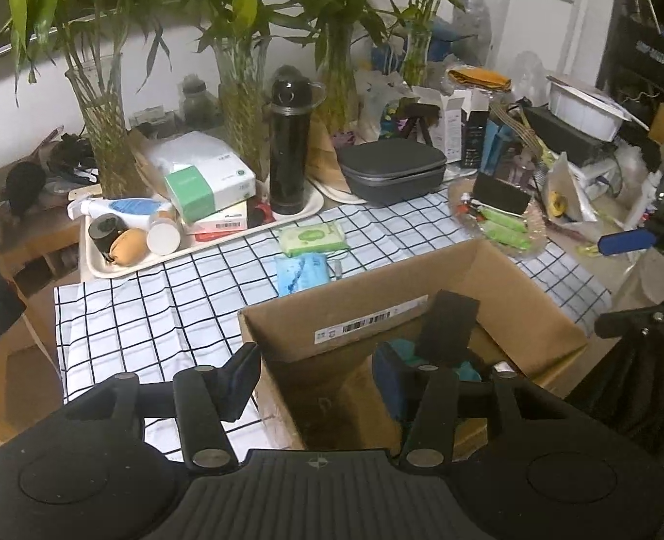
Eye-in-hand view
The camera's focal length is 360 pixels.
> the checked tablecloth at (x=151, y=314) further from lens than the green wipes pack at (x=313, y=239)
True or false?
False.
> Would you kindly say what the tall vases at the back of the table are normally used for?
They are normally used for holding plants or cut stems in water.
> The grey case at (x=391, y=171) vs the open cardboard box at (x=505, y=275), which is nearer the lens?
The open cardboard box.
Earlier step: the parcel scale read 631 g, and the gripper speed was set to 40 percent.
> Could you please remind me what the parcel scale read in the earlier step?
631 g
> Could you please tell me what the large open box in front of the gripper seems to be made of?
Brown cardboard
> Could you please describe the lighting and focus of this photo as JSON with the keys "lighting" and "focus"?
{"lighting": "indoor, moderately bright", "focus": "slightly soft"}
